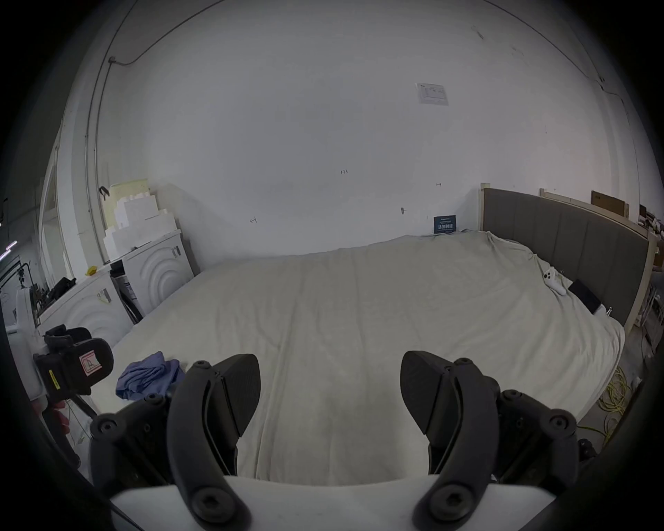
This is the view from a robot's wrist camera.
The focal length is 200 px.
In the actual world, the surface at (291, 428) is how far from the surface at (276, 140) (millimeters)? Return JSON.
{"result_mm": 1364}
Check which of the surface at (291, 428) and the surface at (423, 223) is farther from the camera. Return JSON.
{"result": "surface at (423, 223)"}
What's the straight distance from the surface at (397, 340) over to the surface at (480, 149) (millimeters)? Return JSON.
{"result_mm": 1431}
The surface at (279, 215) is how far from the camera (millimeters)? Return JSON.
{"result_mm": 1235}
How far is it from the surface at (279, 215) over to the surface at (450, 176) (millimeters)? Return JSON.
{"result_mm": 1174}
